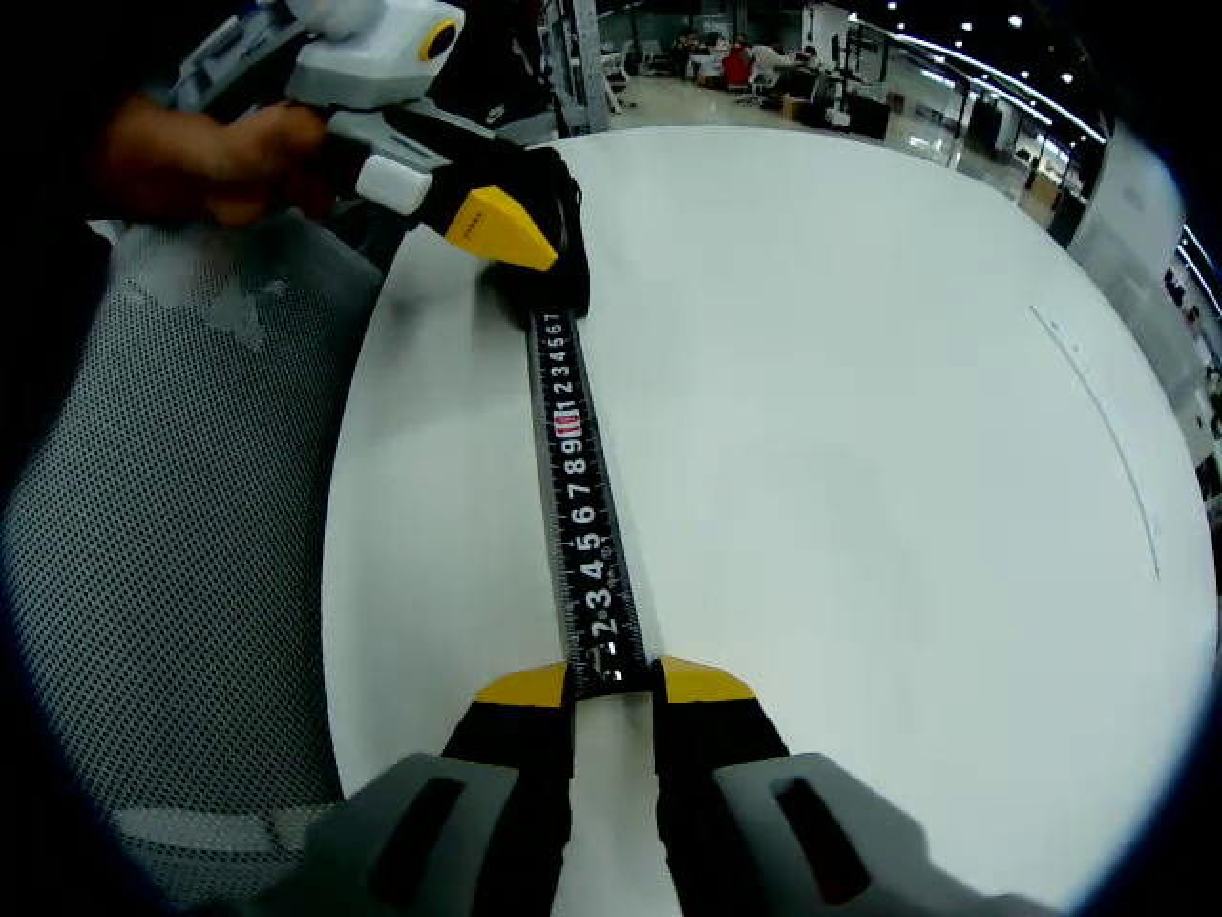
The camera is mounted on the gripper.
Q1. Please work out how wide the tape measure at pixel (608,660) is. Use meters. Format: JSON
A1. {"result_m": 0.02}

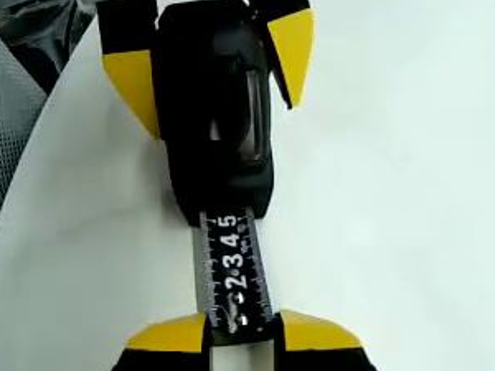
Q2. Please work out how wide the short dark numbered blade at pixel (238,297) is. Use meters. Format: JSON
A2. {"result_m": 0.02}

